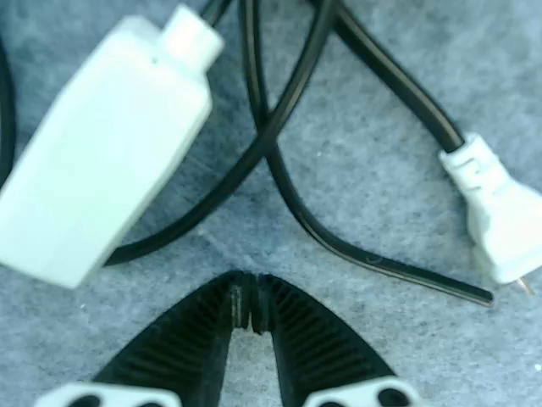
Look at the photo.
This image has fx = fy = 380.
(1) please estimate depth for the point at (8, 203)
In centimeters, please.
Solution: 9.5 centimeters.
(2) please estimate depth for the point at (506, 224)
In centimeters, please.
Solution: 11.0 centimeters.
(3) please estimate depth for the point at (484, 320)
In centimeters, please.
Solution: 14.0 centimeters.
